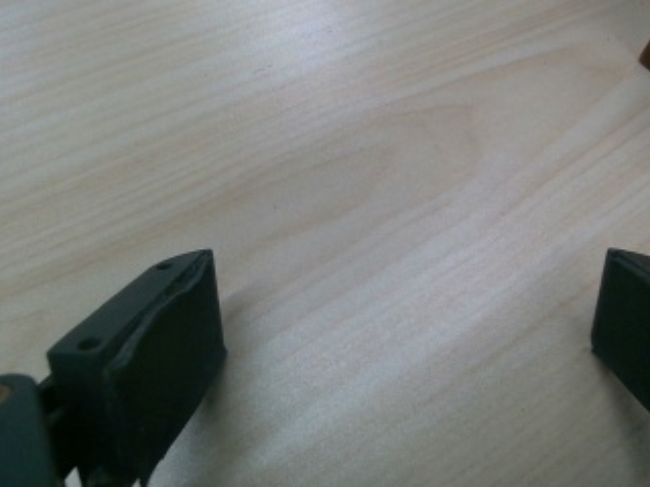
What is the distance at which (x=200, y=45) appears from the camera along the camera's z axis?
15.5cm

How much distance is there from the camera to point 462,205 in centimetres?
11.7

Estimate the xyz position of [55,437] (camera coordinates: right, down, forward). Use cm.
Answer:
(-3.2, 2.3, 5.5)

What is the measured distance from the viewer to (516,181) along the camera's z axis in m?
0.12

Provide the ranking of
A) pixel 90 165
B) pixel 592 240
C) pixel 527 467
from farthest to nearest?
pixel 90 165 > pixel 592 240 > pixel 527 467

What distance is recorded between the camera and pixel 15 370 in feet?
0.35

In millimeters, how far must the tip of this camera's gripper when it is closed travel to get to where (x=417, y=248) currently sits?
7

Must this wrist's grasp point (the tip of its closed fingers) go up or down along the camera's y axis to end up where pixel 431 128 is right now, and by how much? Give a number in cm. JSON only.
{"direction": "up", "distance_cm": 4.1}

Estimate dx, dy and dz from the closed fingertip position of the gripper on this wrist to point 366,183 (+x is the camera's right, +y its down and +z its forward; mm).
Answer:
(-8, -23, 12)

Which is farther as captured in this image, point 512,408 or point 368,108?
point 368,108

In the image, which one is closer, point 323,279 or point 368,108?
point 323,279

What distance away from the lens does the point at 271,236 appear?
118mm

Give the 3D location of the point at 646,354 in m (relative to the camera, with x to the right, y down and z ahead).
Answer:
(0.057, 0.020, 0.073)

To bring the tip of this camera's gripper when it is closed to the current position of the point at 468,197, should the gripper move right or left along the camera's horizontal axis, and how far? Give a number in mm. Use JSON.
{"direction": "right", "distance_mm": 19}

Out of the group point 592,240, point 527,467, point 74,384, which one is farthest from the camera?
point 592,240

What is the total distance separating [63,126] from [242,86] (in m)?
0.06

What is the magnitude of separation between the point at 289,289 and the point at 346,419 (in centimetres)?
3.4

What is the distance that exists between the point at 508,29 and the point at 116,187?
138 millimetres

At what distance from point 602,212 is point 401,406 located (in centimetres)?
7.6

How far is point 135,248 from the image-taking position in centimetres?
11.9

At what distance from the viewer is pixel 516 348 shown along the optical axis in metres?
0.10

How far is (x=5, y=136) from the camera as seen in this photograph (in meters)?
0.14

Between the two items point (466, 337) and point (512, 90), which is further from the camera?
point (512, 90)

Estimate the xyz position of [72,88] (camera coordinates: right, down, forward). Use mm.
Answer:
(-82, -51, 149)

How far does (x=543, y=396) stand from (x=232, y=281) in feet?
0.26

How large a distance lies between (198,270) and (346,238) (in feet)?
0.15

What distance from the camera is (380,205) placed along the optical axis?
0.12 m
